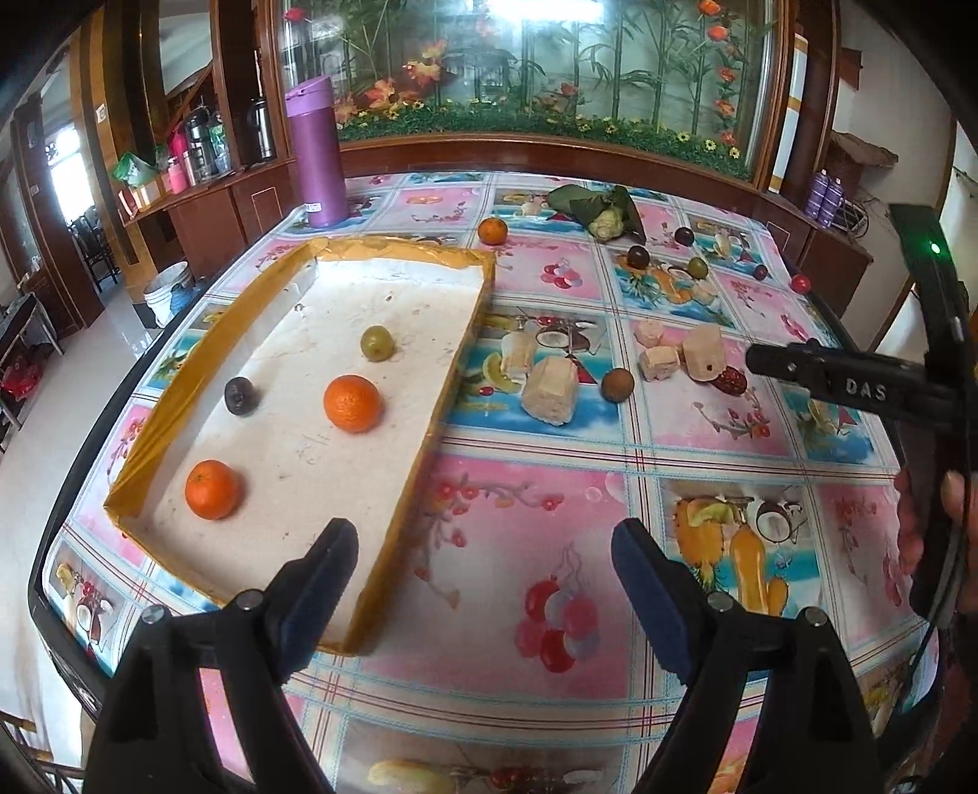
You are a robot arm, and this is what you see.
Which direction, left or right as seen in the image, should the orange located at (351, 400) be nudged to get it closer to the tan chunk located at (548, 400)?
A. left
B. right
B.
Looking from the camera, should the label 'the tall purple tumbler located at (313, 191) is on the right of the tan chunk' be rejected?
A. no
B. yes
B.
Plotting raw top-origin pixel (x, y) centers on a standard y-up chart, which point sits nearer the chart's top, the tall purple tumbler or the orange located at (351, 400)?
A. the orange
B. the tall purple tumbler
A.
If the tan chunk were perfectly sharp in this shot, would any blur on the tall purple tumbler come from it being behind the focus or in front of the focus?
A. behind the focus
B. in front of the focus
A.
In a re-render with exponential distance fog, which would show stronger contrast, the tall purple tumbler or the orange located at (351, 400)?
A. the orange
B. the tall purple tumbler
A.
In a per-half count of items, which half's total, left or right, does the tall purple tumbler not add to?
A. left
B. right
B.
